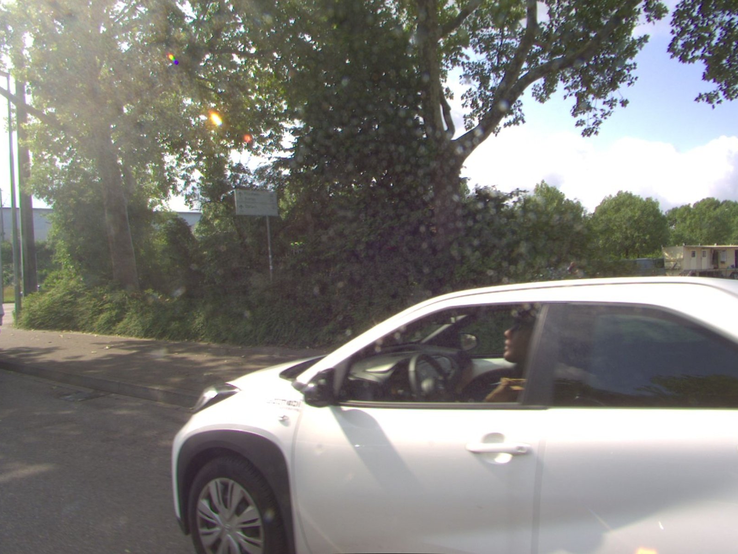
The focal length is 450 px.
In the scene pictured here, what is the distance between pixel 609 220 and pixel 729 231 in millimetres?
13789

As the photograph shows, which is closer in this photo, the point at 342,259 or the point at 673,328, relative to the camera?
the point at 673,328

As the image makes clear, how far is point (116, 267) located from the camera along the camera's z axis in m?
15.3

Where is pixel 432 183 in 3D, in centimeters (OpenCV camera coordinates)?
(120, -168, 850)

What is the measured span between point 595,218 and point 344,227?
47.2 meters

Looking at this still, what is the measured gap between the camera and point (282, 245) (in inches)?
501

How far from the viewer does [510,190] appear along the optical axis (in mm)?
8170

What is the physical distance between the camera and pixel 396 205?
347 inches

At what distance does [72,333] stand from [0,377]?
17.0ft

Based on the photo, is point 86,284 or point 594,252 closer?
point 594,252

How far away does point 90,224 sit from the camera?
16.4 metres

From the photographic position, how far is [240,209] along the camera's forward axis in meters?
9.69

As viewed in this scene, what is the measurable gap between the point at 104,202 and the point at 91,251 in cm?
277

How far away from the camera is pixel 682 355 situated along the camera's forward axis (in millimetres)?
2460

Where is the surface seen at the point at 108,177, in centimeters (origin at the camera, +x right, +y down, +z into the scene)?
(-845, -309, 1516)

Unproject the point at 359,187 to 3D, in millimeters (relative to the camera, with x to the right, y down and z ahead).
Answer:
(-193, -1760, 9323)

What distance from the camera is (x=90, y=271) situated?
52.2ft

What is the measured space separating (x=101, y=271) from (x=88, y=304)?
1889 millimetres

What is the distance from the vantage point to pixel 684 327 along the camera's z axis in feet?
4.82

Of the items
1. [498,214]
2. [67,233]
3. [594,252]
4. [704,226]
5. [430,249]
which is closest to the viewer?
[594,252]

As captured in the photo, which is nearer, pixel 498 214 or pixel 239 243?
pixel 498 214

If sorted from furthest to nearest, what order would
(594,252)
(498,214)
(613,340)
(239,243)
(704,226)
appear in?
(704,226) > (239,243) > (498,214) > (594,252) > (613,340)

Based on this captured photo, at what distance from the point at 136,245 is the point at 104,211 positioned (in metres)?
4.08
